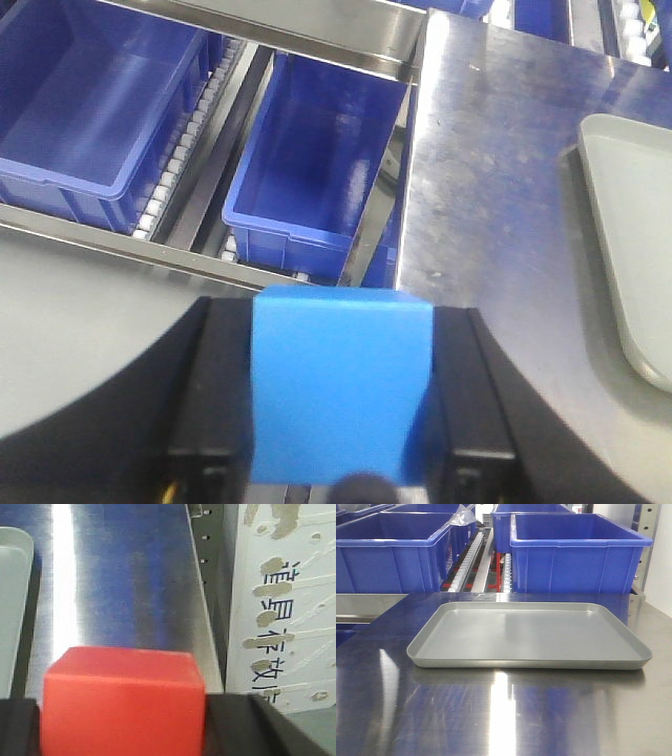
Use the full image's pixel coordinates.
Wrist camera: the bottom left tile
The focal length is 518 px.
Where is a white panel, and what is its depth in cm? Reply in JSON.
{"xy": [329, 567], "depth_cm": 94.1}
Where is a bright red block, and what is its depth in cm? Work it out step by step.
Position in the image: (122, 740)
Endpoints: (40, 738), (201, 748)
Apparent span = √((201 - 40)² + (748 - 738)²) = 161 px
Actual span ≈ 3.1 cm
Distance = focal length × actual span / apparent span = 518 × 3.1 / 161 = 10.0 cm
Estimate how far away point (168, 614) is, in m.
0.388
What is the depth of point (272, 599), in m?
0.975
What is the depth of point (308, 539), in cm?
89.4
